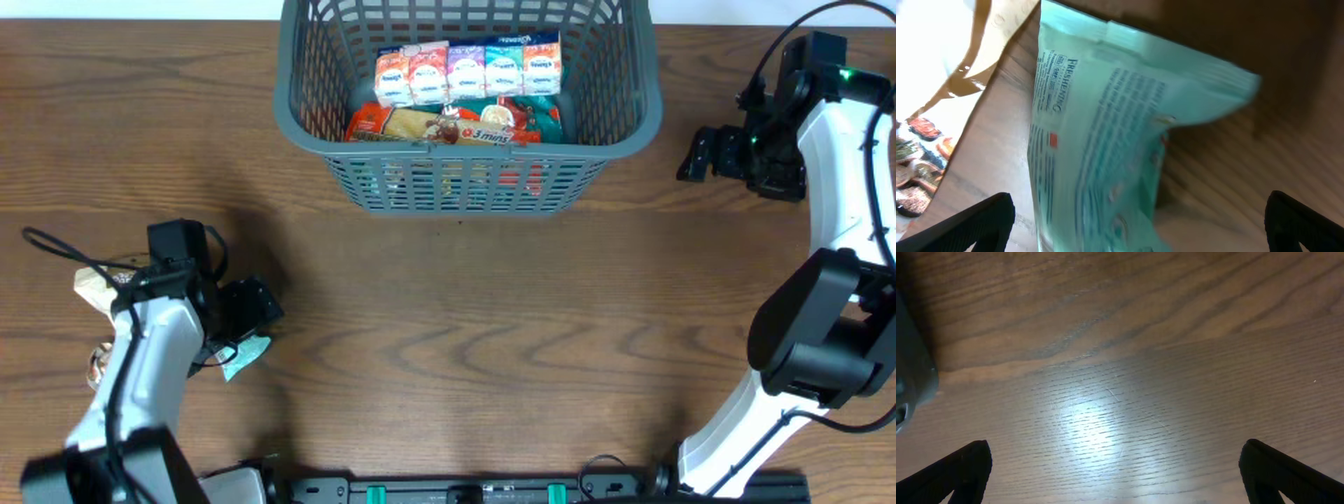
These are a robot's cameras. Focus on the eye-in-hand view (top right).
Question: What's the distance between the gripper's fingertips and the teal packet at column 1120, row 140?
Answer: 3.4 centimetres

